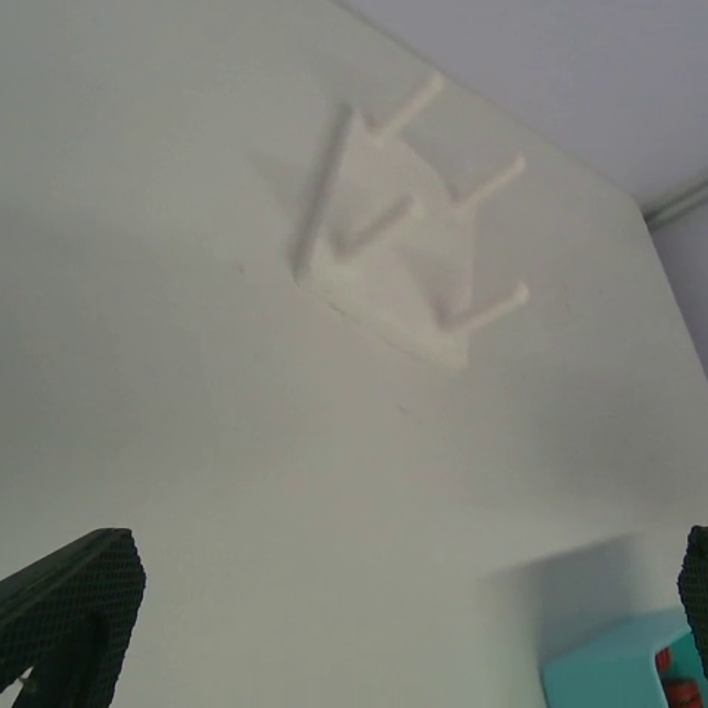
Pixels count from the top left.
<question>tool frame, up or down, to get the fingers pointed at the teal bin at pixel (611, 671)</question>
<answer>down</answer>
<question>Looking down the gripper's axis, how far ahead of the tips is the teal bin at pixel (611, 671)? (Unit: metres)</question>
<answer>0.119 metres</answer>
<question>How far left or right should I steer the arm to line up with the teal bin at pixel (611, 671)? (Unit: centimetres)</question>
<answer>10.4 centimetres right</answer>
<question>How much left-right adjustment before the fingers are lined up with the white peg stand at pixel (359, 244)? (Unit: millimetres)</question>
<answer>22 millimetres left</answer>
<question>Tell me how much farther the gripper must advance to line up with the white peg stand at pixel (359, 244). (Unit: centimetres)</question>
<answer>22.5 centimetres</answer>
